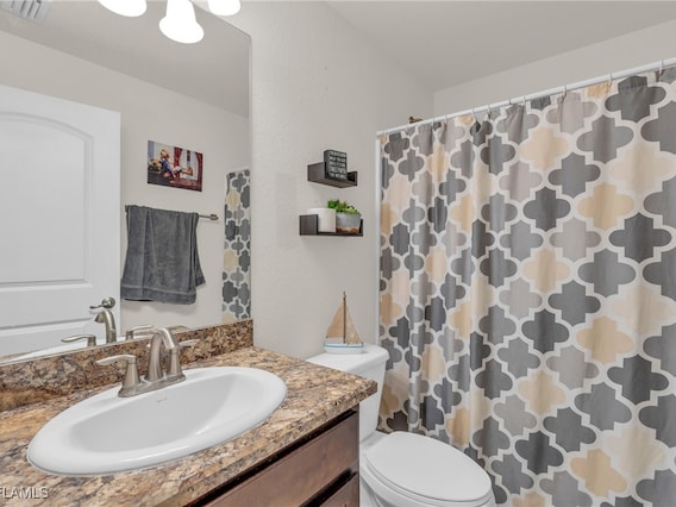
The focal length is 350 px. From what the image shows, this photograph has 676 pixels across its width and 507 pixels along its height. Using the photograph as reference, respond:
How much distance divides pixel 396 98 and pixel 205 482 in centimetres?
217

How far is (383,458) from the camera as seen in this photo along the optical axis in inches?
55.1

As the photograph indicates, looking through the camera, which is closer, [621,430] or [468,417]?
[621,430]

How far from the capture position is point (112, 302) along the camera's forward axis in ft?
3.28

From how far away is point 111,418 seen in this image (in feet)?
2.60

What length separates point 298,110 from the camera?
4.99ft

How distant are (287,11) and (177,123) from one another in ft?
2.51

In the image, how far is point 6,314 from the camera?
2.74ft

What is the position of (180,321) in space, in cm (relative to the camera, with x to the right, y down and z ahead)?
(-51, 22, 114)

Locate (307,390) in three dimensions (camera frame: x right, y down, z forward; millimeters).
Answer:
(-78, 359, 906)

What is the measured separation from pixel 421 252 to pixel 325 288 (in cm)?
54

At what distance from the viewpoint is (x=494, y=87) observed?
234 centimetres

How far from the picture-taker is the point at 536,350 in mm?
1441

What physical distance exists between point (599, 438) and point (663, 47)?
2013 millimetres

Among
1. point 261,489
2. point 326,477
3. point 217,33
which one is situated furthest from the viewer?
point 217,33

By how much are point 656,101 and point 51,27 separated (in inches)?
74.4

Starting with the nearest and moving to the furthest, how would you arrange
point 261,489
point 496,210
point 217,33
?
point 261,489, point 217,33, point 496,210

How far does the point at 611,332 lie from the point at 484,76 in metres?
1.86

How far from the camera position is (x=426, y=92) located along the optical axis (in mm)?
2481

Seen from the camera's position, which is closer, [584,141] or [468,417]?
[584,141]

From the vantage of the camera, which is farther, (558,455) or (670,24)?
(670,24)

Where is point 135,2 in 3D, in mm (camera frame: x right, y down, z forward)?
(-603, -747, 1048)

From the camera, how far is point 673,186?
3.86 ft
